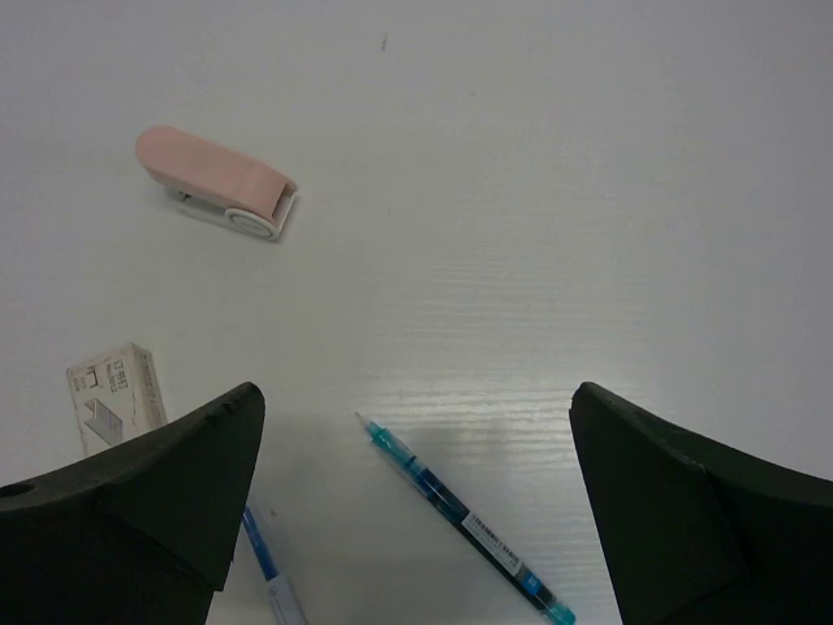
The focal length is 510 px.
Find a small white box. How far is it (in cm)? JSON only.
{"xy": [113, 389], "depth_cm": 21.6}
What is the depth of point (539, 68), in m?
0.275
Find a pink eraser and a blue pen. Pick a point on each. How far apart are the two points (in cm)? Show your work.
Pink eraser: at (214, 181), depth ≈ 22.1 cm
Blue pen: at (462, 516), depth ≈ 21.1 cm
Offset across the image ≈ 17.7 cm
Depth offset = 22.1 - 21.1 = 1.0 cm
Straight-line distance = √(offset across the image² + depth offset²) = √(17.7² + 1.0²) = 17.7 cm
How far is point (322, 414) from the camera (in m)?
0.228
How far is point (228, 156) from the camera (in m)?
0.224
